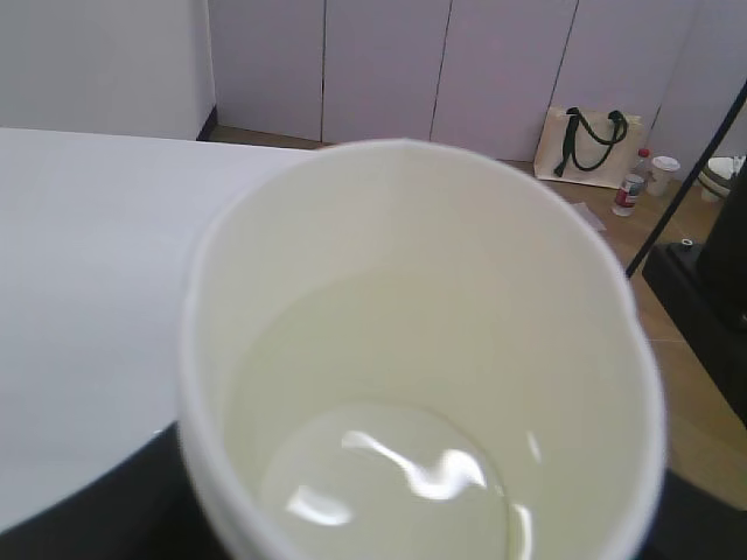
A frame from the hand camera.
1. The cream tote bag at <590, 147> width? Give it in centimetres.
roughly 35.8 cm
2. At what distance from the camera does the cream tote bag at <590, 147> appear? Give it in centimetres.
roughly 214.8 cm
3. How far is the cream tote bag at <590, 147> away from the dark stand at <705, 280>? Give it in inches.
roughly 78.4 in
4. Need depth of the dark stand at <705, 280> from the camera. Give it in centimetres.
roughly 30.8 cm
